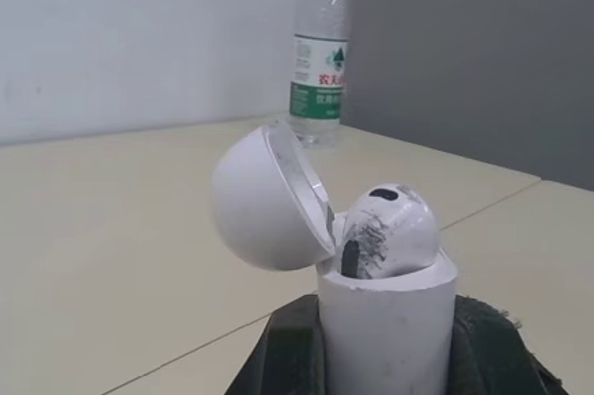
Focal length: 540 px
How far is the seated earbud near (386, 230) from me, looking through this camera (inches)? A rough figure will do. 3
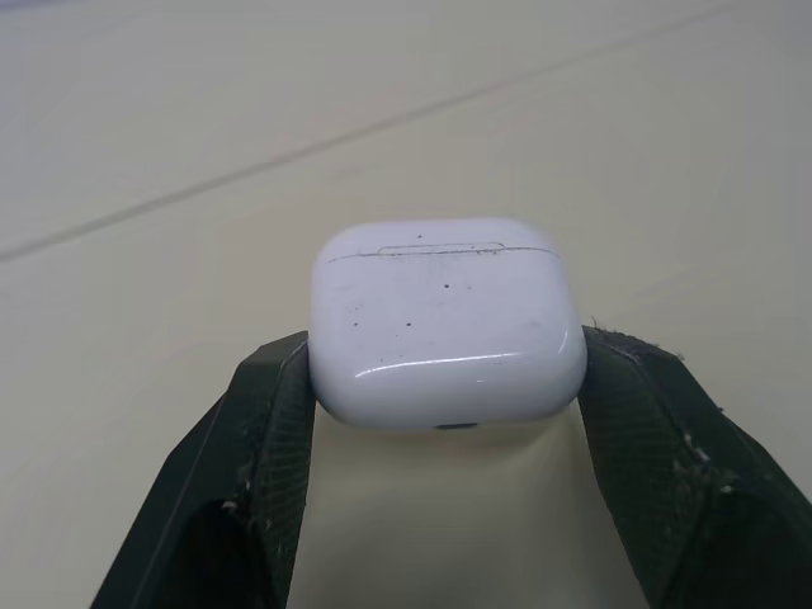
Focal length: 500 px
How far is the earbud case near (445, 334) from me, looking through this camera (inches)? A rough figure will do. 3
